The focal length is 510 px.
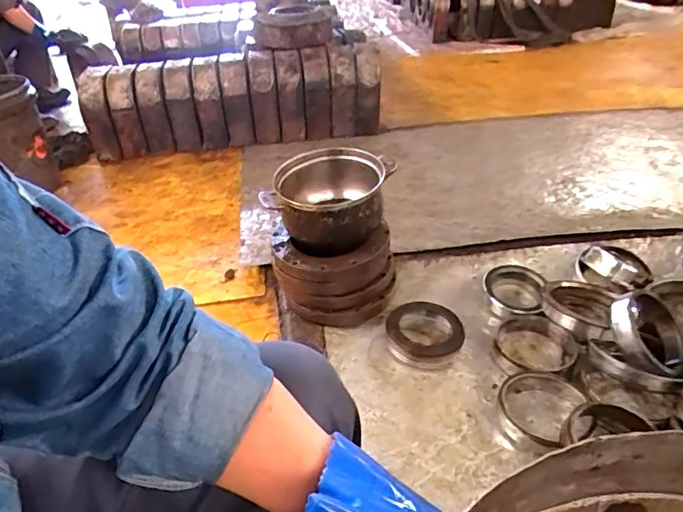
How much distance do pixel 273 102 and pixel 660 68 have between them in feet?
4.541

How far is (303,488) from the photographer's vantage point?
292 millimetres

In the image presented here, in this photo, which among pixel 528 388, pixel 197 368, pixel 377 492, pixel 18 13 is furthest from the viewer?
pixel 18 13

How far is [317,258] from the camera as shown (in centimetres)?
98.5

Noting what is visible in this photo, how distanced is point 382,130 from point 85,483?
1677 millimetres

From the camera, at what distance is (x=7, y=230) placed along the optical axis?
9.11 inches

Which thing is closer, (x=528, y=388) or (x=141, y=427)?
(x=141, y=427)

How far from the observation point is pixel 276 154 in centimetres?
181.0

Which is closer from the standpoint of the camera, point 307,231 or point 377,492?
point 377,492

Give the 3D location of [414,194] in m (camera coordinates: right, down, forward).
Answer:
(0.205, -0.174, 1.461)

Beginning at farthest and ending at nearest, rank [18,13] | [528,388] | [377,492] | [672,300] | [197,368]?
[18,13]
[672,300]
[528,388]
[197,368]
[377,492]

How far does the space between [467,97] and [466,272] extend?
1076 millimetres

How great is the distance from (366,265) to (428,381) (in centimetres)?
23.6

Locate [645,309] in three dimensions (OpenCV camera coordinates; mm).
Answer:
(514, 90, 898)

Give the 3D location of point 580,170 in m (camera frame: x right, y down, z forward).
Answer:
(0.653, -0.236, 1.441)

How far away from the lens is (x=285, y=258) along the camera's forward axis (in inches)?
39.65

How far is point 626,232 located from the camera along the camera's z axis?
1.190m

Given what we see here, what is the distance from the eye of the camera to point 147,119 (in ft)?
5.690

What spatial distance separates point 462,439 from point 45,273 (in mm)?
724

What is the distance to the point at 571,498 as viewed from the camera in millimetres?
466

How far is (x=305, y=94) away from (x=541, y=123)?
32.15 inches

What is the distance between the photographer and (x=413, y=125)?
182.9 cm
